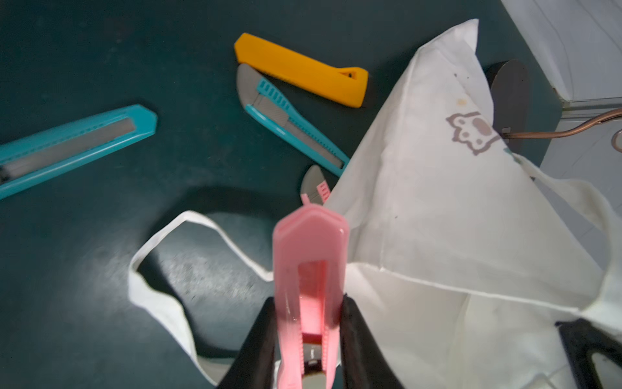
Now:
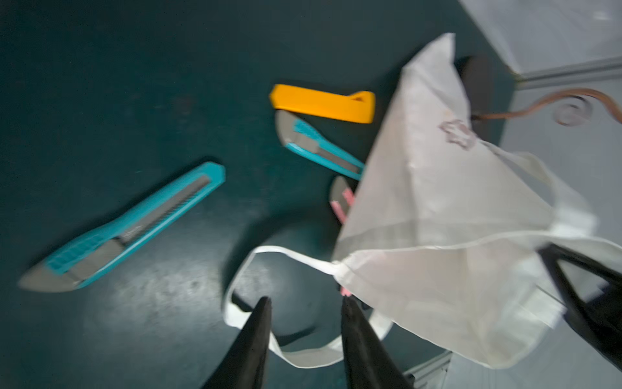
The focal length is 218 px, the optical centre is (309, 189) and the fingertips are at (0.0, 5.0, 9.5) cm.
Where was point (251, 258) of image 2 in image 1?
[174, 226]
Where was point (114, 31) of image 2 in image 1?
out of view
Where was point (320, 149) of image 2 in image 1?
[290, 123]
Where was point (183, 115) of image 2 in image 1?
[114, 42]
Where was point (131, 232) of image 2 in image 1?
[20, 165]
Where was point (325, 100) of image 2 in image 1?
[305, 65]
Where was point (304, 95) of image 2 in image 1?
[277, 53]
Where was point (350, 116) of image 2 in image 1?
[335, 94]
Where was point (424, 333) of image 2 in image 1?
out of view
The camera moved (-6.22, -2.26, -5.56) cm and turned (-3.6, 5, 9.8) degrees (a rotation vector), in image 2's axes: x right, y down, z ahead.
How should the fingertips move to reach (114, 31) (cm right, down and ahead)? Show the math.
In image 1: out of view, so can't triangulate
Depth by eye: about 16.7 cm
Right of the camera: about -15.0 cm
Down from the camera: about -11.4 cm
Offset = (right, down, depth) - fingertips = (-15.0, -11.4, 16.7) - (0.0, 5.0, 9.5) = (-15.0, -16.4, 7.2) cm
Between the fingers? no
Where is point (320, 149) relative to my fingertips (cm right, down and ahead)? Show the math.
In image 1: (290, 123)
Lens distortion: small
Without the rotation = (290, 123) rotated by (3.6, -5, -9.8) degrees = (258, 113)
Disparity in x = 258 - 320 = -62 px
Pixels from centre = 258 - 309 = -51 px
Depth = (focal length * move right - pixels from centre * move ahead) / disparity = (218 * (-6.22) - (-51) * (-5.56)) / (-62) = (-1355.96 - 283.56) / (-62) = -1639.52 / (-62) = 26.4 cm
Right of the camera: about 1.4 cm
Down from the camera: about -4.6 cm
Offset = (right, down, depth) - fingertips = (1.4, -4.6, 26.4) - (0.0, 5.0, 9.5) = (1.4, -9.6, 16.9) cm
Between the fingers? no
